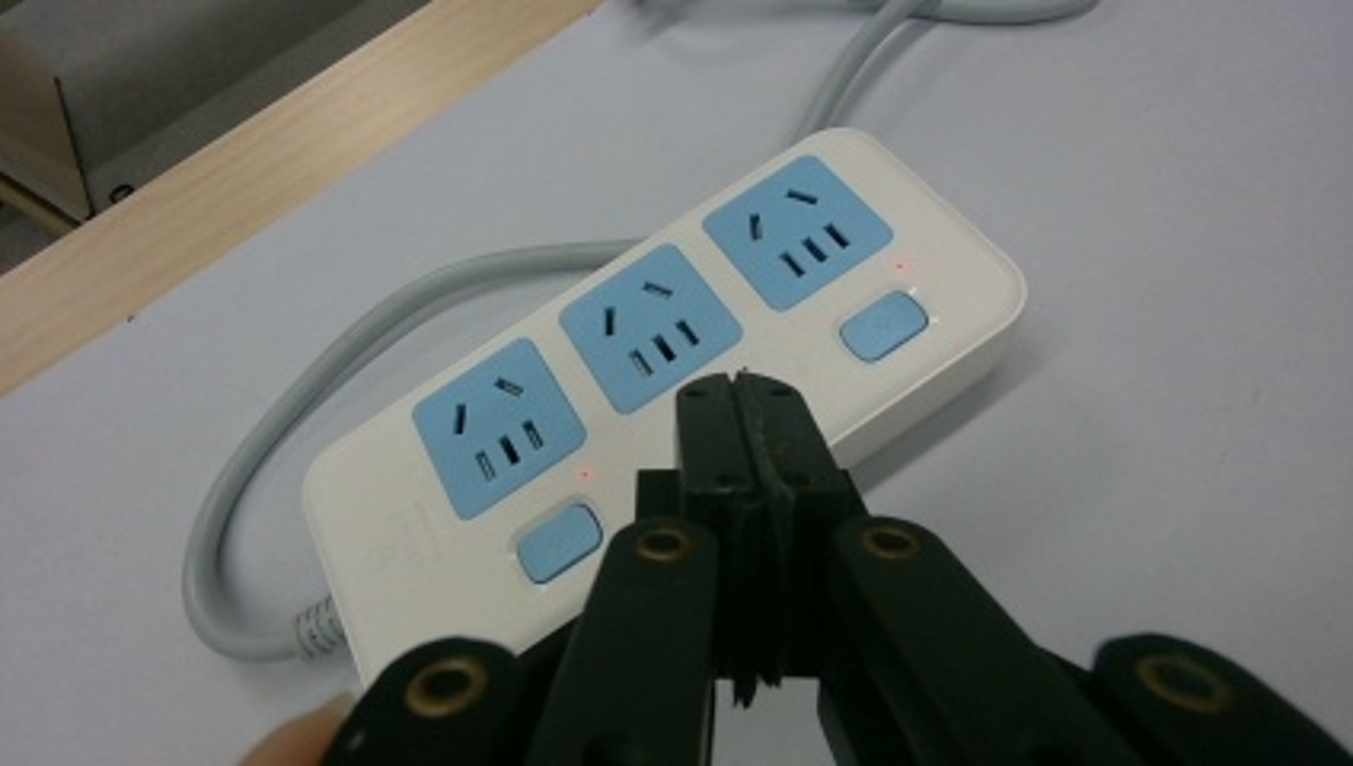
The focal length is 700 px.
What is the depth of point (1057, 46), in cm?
21.6
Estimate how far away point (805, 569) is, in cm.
7.9
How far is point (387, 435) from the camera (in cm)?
16.6
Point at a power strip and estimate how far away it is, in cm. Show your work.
Position in the image: (824, 282)
Endpoints: (340, 611), (961, 219)
Span in the image = sqrt((961 - 340)^2 + (611 - 219)^2) = 734 px
True span ≈ 16.4 cm
Depth = focal length * true span / span in the image = 700 * 16.4 / 734 = 15.6 cm
